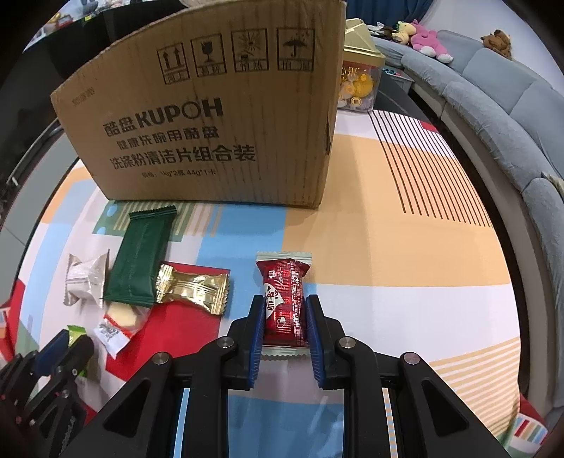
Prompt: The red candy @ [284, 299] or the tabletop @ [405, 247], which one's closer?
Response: The red candy.

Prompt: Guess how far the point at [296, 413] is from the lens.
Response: 103 millimetres.

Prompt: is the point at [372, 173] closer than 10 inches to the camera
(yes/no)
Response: Yes.

